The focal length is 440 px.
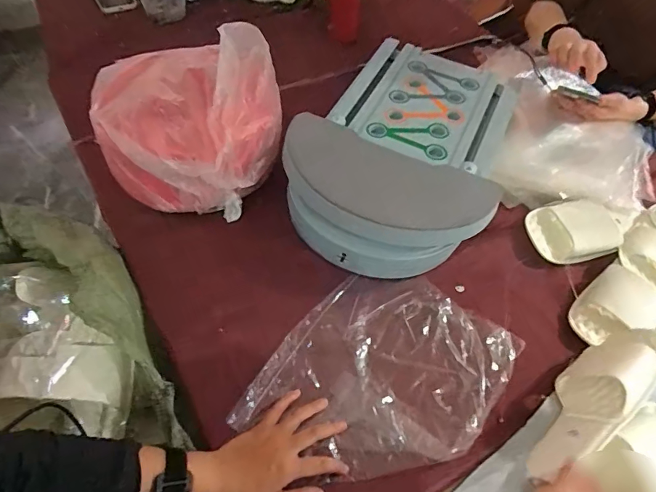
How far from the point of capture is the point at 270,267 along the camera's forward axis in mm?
656

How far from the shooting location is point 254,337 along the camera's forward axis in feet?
1.91

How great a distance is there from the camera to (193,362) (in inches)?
21.98

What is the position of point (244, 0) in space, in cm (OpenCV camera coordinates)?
(-19.6, -57.5, 102.2)

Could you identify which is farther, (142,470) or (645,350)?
(645,350)

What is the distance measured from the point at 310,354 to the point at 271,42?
77.7 cm

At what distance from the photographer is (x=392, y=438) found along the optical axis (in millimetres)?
526

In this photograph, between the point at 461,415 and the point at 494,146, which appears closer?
the point at 461,415

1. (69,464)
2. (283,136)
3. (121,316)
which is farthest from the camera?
(283,136)

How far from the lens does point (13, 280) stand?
0.57 metres

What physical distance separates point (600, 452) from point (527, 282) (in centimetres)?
26.5

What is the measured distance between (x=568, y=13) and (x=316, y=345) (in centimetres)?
96.8

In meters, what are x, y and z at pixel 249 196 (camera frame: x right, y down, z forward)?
(-0.125, -0.080, 0.699)

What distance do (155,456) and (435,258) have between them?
0.42 m

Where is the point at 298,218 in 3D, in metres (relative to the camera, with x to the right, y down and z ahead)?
(-0.043, -0.040, 0.635)

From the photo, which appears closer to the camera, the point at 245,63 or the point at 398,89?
the point at 245,63

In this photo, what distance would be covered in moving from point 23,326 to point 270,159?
430 mm

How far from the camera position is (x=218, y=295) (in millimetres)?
633

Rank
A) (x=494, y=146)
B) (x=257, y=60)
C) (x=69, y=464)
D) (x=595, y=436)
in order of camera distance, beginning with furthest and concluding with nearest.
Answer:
(x=494, y=146)
(x=257, y=60)
(x=595, y=436)
(x=69, y=464)

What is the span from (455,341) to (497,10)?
159.0 centimetres

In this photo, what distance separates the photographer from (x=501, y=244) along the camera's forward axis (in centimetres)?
69.8

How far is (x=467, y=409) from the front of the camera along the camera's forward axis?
545mm

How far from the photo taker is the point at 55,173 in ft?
4.44
